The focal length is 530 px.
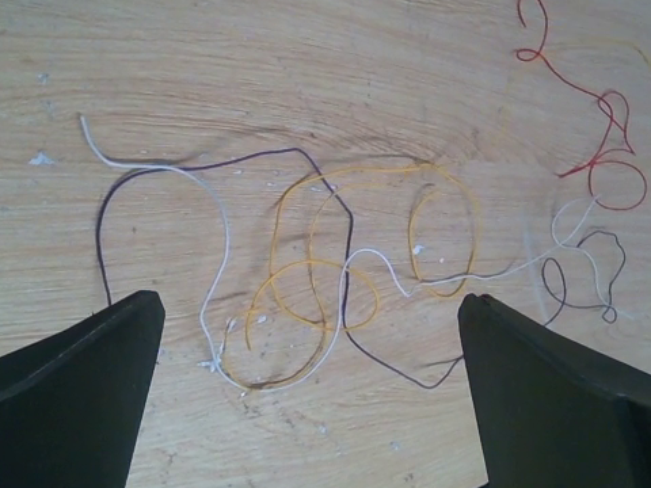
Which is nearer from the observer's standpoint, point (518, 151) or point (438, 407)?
point (438, 407)

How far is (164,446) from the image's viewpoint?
0.330 metres

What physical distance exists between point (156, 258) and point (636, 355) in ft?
2.293

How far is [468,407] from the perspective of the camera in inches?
20.50

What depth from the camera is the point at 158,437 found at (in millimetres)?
327

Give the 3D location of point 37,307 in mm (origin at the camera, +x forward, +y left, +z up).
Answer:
(279, 155, -34)

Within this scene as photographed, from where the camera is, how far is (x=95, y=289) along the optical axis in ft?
0.977

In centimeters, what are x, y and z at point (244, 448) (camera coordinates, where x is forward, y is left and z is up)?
(36.6, 5.6, -14.2)

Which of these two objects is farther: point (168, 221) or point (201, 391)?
point (201, 391)

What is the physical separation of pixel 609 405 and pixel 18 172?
28.6cm

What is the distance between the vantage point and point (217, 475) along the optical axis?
354 millimetres

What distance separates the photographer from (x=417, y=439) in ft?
1.566

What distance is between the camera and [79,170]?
0.288 metres

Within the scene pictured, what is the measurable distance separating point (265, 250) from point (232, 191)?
1.85 inches

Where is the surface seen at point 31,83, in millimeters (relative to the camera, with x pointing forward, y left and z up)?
(271, 154, 84)

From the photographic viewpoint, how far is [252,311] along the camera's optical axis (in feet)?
1.192

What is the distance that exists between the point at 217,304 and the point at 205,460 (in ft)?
0.342

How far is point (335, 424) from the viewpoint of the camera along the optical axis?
41.6 cm

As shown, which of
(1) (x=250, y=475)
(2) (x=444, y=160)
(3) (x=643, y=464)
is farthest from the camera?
(2) (x=444, y=160)

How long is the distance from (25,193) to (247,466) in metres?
0.231

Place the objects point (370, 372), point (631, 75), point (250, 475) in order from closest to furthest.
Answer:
1. point (250, 475)
2. point (370, 372)
3. point (631, 75)

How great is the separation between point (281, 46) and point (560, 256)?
0.410 meters

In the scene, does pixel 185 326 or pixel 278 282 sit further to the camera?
pixel 278 282
